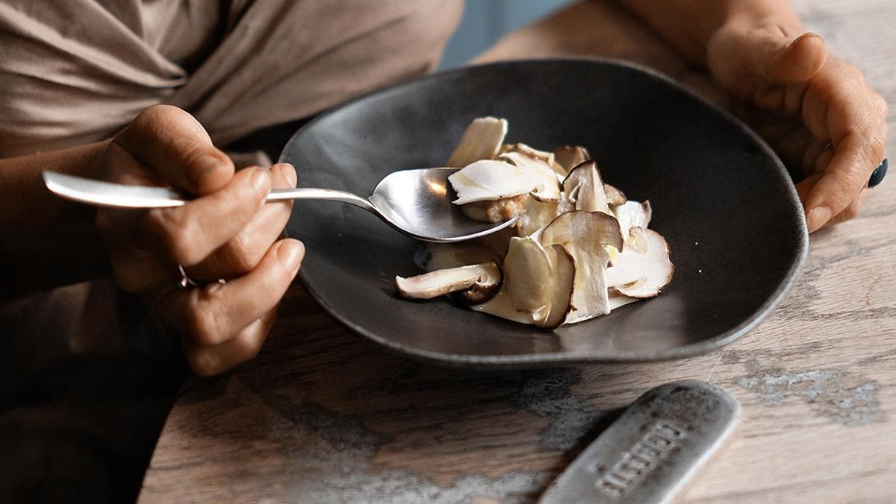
Operator: Distance from camera to the plate rim seen at (582, 355): does it exceed 300 millimeters? (Y/N)
Robot: Y.
Operator: Depth to the metal spoon seen at (387, 200), please. (Unit: millimeters)
Robot: 584 millimeters.
Operator: From this vantage point, how far off is the spot at (514, 328), in millimeters?
Robot: 533 millimeters.
Operator: How far back from the lens is the spoon handle seen at (169, 195), in millimeters?
Robot: 486 millimeters.
Operator: From the camera, how far is the spot at (620, 95), in millimeters?
Robot: 660 millimeters.
Operator: I'd like the distance from the camera to the spot at (97, 300). (Unit: millimeters)
Robot: 704 millimeters.
